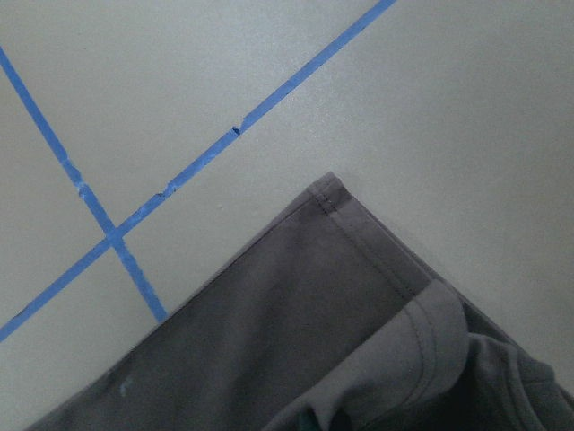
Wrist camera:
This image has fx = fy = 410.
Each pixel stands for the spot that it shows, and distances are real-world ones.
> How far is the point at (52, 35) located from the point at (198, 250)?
292 mm.
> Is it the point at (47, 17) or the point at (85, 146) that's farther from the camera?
The point at (47, 17).
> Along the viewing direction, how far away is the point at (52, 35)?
417 mm.
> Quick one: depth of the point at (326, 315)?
264 mm.
